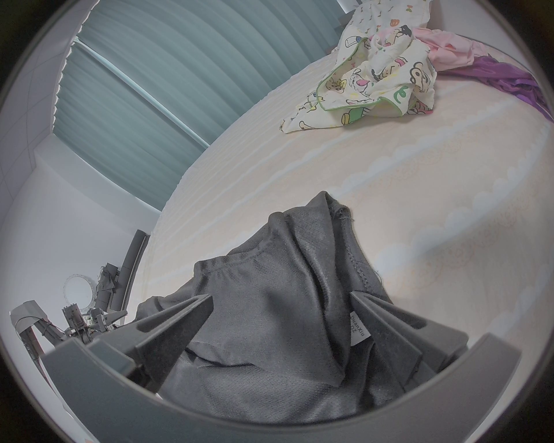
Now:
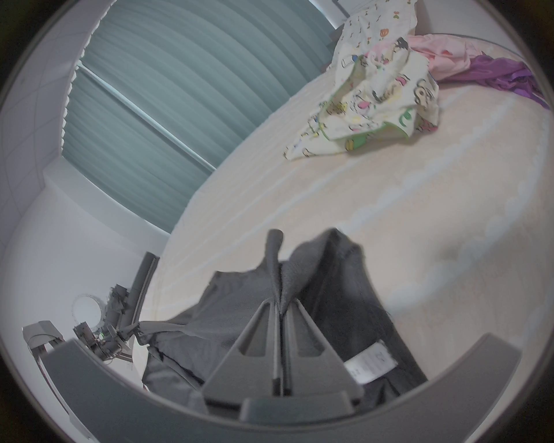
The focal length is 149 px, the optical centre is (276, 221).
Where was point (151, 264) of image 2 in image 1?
[141, 243]
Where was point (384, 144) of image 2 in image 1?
[379, 120]
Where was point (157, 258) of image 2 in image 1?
[148, 235]
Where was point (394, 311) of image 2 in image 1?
[382, 271]
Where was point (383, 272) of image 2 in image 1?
[371, 233]
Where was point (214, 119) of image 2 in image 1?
[212, 95]
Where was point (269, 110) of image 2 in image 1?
[270, 88]
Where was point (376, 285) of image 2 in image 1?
[364, 245]
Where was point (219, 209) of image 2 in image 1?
[212, 182]
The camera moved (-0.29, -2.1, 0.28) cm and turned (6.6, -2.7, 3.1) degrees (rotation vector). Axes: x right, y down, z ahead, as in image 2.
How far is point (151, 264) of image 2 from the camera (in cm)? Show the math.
In image 1: (141, 243)
Lens distortion: too large to triangulate
Depth ≈ 176.7 cm
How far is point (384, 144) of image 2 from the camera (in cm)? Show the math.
In image 1: (379, 120)
Lens distortion: too large to triangulate
Depth ≈ 14.6 cm
